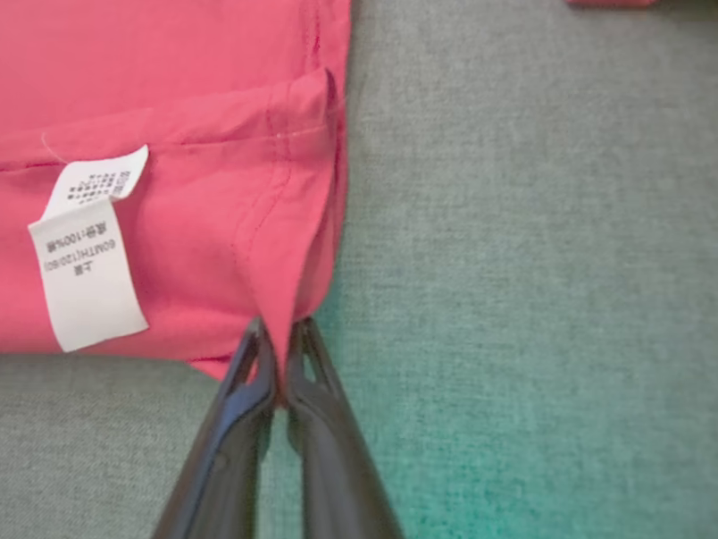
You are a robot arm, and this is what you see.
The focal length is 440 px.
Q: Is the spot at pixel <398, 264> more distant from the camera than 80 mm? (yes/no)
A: Yes
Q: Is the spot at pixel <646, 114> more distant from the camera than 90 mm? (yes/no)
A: Yes
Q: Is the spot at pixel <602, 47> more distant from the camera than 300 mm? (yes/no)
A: No
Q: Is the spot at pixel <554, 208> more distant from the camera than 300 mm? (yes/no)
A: No
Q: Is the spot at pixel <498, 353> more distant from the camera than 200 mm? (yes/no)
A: No
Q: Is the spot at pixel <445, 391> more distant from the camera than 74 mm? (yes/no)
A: Yes
